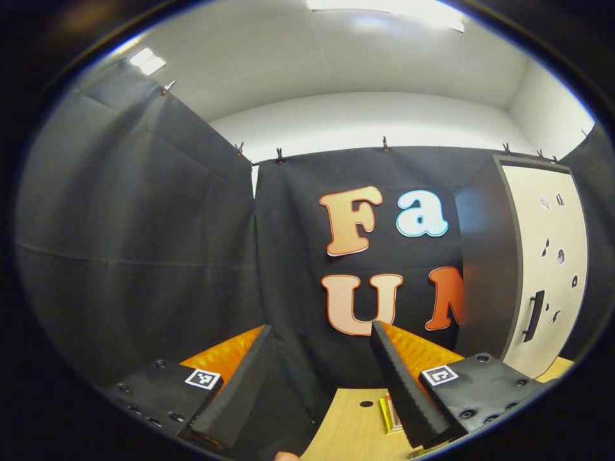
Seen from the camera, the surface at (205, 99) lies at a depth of 57 inches.
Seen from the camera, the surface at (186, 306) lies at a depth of 18 inches.
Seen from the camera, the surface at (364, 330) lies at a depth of 27 inches.
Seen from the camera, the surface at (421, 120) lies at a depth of 47 inches.
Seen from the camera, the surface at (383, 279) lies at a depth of 28 inches.
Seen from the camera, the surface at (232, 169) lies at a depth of 33 inches.
